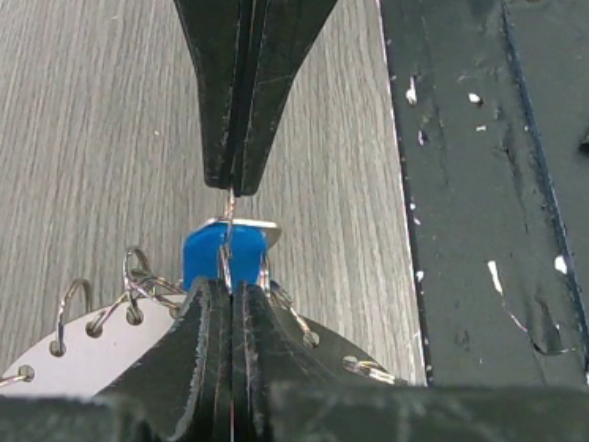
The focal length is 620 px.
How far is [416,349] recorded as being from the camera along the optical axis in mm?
234

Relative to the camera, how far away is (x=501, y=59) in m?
0.30

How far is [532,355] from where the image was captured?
0.24 metres

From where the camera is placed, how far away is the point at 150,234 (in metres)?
0.25

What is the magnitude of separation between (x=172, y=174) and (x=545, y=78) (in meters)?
0.18

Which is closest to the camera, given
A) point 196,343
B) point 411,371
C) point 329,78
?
point 196,343

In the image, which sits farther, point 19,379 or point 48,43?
point 48,43

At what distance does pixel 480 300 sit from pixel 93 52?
8.23 inches

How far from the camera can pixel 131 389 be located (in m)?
0.08

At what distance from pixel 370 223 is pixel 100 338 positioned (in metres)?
0.14

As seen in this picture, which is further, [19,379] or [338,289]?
[338,289]

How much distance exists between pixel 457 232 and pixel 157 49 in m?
0.16

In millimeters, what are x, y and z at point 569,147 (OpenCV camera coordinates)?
(119, -32, 278)

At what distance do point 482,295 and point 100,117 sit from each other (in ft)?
0.59

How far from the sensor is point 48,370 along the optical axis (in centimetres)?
15.4

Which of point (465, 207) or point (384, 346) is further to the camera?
point (465, 207)

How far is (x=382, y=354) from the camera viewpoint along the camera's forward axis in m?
0.23

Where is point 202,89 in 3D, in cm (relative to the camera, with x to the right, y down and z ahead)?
(-1.9, -2.7, 12.6)

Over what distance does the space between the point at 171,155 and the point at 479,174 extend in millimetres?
133

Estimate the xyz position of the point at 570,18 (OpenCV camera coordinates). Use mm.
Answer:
(136, -100, 316)

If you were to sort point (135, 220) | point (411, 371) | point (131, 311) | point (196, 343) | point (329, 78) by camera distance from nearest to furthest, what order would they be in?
1. point (196, 343)
2. point (131, 311)
3. point (411, 371)
4. point (135, 220)
5. point (329, 78)

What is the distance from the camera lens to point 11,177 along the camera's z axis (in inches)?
10.24

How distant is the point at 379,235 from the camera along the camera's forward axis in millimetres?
256
